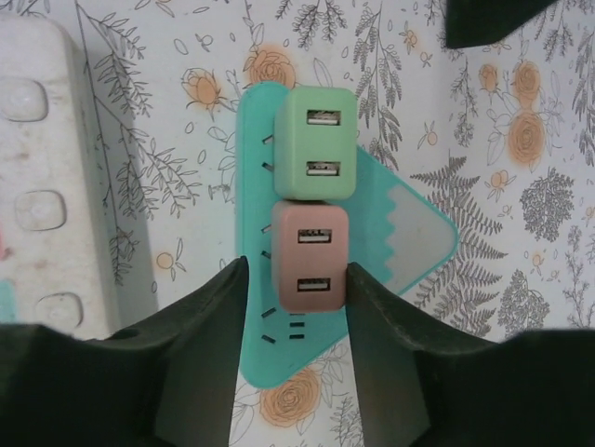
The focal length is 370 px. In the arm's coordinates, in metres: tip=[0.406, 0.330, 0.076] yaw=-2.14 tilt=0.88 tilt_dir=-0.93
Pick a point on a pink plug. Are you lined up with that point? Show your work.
Pink plug: at (311, 258)
Spot straight below the gripper: (295, 269)
Gap right in the image ~ 0.000 m
Gap up in the image ~ 0.007 m
Image right, in the arm's axes = (cos(yaw), sin(yaw)) = (cos(-2.14), sin(-2.14)) = (-0.539, -0.842)
Image up, in the arm's axes = (-sin(yaw), cos(yaw)) = (0.842, -0.539)
Move = gap right * image right + gap up * image up = 0.000 * (-0.539, -0.842) + 0.007 * (0.842, -0.539) = (0.006, -0.004) m
Goal = tip + move = (0.406, 0.330) + (0.006, -0.004) = (0.412, 0.326) m
Distance to move = sqrt(0.006**2 + (-0.004)**2) = 0.007 m
Lined up (within 0.02 m)? 0.007 < 0.02, so yes
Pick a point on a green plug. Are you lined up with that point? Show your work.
Green plug: at (314, 145)
Spot straight below the gripper: (295, 269)
Gap right in the image ~ 0.000 m
Gap up in the image ~ 0.048 m
Image right, in the arm's axes = (cos(yaw), sin(yaw)) = (cos(-2.14), sin(-2.14)) = (-0.539, -0.842)
Image up, in the arm's axes = (-sin(yaw), cos(yaw)) = (0.842, -0.539)
Move = gap right * image right + gap up * image up = 0.000 * (-0.539, -0.842) + 0.048 * (0.842, -0.539) = (0.040, -0.026) m
Goal = tip + move = (0.406, 0.330) + (0.040, -0.026) = (0.446, 0.304) m
Distance to move = sqrt(0.040**2 + (-0.026)**2) = 0.048 m
Lined up (within 0.02 m)? 0.048 >= 0.02, so no
